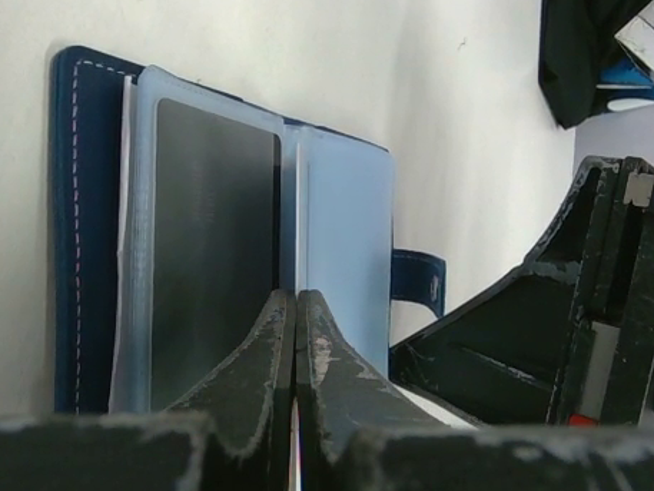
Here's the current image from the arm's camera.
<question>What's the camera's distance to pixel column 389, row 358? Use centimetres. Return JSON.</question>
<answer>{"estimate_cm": 25.5}</answer>
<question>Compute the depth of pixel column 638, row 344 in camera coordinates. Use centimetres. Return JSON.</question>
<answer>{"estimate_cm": 17.7}</answer>
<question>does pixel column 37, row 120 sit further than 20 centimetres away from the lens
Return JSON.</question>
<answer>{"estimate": false}</answer>
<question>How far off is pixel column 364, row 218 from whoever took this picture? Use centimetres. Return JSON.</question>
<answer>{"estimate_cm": 22.1}</answer>
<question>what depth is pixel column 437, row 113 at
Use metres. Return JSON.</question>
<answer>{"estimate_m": 0.325}</answer>
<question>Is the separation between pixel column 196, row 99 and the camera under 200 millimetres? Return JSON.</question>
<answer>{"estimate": true}</answer>
